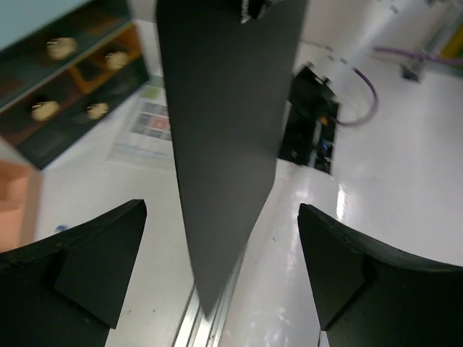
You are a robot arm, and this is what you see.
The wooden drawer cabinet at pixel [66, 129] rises 69 mm from the table.
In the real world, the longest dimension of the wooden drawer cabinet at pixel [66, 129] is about 313 mm.
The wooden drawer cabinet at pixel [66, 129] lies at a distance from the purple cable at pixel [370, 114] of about 670 mm.
